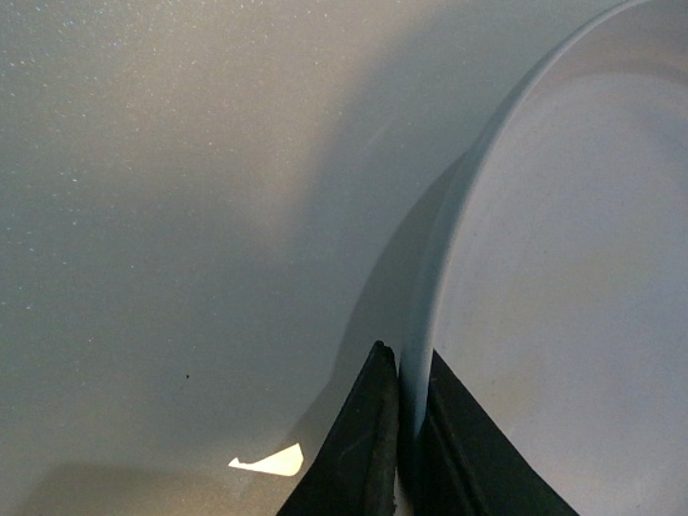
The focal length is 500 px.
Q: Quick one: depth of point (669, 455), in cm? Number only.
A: 15.6
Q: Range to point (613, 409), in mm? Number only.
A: 140
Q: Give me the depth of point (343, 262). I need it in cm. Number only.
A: 11.7
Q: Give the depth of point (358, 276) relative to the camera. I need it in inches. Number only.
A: 4.6
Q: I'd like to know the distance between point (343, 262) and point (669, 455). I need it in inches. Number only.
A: 5.0
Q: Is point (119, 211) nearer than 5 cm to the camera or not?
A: No
